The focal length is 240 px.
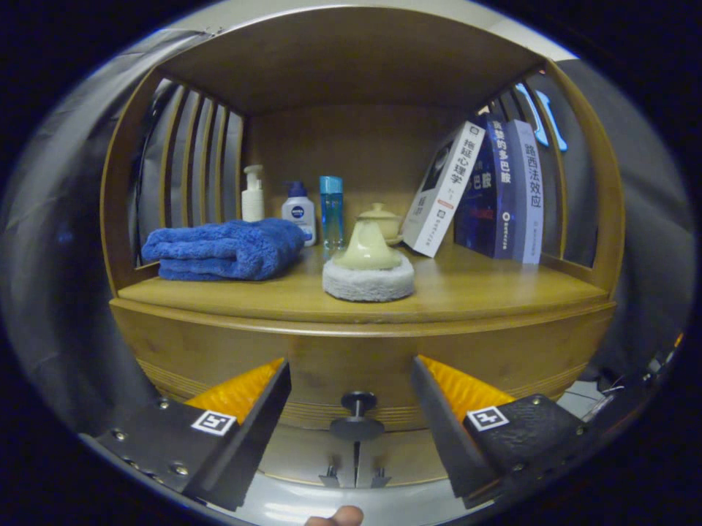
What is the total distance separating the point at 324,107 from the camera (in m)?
0.422

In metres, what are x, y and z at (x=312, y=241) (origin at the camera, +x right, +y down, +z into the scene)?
(-0.071, -0.046, 0.437)

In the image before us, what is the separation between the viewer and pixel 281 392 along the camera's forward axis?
11.2 cm

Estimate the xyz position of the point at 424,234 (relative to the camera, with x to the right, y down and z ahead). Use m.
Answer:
(0.101, -0.046, 0.317)

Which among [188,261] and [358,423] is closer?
[358,423]

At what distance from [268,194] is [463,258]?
413 mm

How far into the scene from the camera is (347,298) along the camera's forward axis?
0.566 ft

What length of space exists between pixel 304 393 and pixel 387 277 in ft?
0.381

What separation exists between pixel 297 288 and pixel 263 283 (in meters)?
0.039

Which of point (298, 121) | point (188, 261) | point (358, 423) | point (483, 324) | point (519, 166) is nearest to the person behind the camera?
point (358, 423)

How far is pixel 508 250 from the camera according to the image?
0.301 meters

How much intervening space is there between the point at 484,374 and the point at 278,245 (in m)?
0.228

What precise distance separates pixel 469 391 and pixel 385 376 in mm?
65

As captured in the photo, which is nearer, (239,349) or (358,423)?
(358,423)

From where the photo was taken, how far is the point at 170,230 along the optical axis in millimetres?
222

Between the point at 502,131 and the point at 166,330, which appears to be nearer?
the point at 166,330

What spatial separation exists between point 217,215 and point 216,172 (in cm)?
9.6

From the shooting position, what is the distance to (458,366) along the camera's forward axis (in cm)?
14.0

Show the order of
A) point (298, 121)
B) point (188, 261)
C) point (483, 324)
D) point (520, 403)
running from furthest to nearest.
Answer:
point (298, 121) → point (188, 261) → point (483, 324) → point (520, 403)

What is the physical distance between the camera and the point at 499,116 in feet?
0.820

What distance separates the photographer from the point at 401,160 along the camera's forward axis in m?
0.449

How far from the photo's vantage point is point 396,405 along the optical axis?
14.6 cm

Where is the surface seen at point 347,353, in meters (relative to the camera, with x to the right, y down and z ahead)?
(-0.002, 0.066, 0.141)
